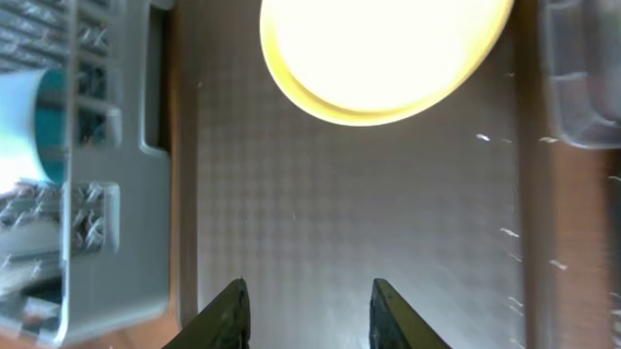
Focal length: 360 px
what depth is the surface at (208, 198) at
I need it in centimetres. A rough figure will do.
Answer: 34 cm from the camera.
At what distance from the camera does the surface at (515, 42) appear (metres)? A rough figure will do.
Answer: Close to 0.23 m.
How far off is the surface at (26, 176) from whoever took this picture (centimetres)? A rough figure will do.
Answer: 33 cm or so.
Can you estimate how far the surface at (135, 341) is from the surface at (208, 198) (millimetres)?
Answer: 194 mm
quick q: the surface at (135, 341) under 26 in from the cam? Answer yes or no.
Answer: Yes.
